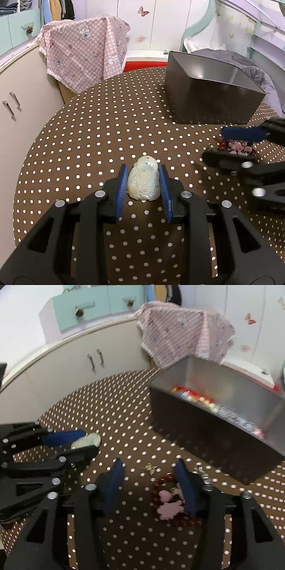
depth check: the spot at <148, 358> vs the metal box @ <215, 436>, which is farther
The spot at <148, 358>.
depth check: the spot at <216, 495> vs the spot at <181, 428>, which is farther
The spot at <181, 428>.
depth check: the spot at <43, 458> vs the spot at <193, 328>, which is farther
The spot at <193, 328>.
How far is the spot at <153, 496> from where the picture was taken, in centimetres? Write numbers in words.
Twelve centimetres.
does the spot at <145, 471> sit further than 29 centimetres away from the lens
No.
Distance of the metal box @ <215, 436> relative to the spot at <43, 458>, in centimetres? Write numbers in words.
Twenty-one centimetres.
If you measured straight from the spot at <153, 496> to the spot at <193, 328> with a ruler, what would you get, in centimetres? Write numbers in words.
Eighty-eight centimetres.
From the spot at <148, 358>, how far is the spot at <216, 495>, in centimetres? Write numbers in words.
One hundred fifteen centimetres.
